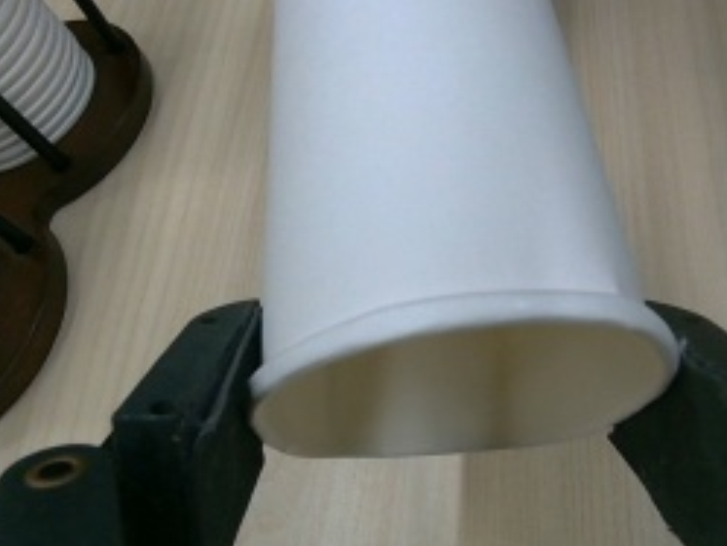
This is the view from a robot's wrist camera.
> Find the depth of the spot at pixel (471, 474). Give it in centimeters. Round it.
17 centimeters.
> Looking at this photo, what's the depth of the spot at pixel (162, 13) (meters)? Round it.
0.32 meters.
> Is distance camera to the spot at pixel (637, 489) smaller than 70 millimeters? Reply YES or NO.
NO.
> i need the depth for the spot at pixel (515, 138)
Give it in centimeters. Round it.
7 centimeters.
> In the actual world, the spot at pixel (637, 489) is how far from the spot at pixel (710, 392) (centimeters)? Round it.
10 centimeters.
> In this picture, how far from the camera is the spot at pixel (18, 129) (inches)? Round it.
9 inches.
